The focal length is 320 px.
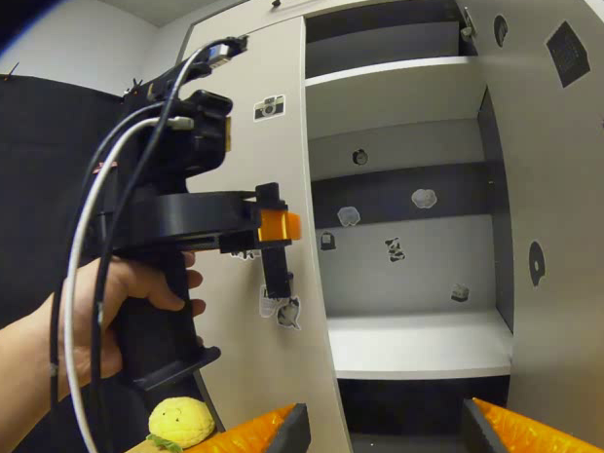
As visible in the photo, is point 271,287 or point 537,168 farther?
point 271,287

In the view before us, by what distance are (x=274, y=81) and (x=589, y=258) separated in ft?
1.415

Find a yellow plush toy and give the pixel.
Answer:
(181, 420)

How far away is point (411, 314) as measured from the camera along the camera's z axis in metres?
0.581

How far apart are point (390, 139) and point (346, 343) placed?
18.41 inches

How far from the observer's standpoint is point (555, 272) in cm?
16.6

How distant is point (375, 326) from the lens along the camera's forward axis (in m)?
0.546

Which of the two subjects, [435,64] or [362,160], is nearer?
[435,64]

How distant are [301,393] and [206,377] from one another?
0.559 ft

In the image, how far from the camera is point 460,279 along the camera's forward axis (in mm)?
556

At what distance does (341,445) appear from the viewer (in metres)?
0.373

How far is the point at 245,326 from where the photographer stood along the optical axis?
1.370ft

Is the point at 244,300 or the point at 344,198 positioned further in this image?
the point at 344,198

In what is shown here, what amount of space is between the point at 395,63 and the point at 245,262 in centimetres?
37.3

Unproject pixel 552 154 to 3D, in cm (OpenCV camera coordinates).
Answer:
(16.2, -6.4, 15.6)

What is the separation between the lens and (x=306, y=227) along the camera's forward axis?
14.71 inches

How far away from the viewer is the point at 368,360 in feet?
1.324

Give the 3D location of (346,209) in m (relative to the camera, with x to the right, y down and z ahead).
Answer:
(0.094, -0.041, 0.663)
